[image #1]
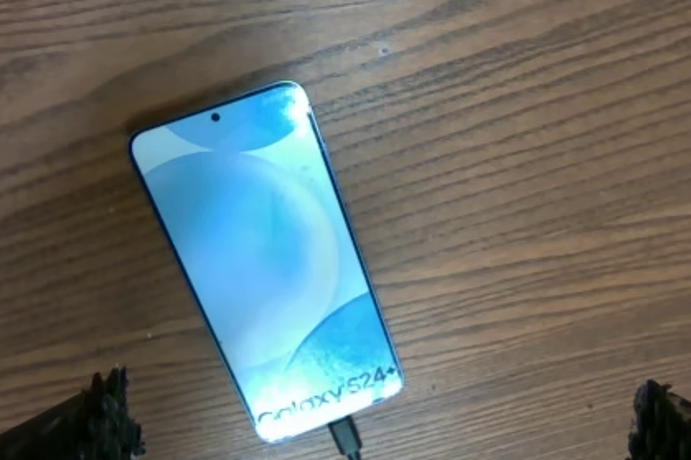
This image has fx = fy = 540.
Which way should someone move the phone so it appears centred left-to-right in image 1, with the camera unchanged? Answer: Right.
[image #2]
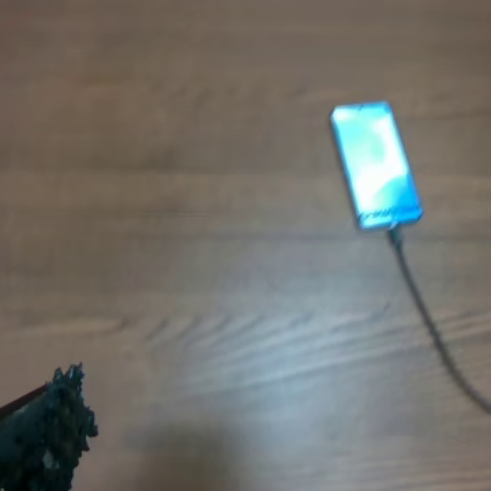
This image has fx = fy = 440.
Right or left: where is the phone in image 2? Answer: Right.
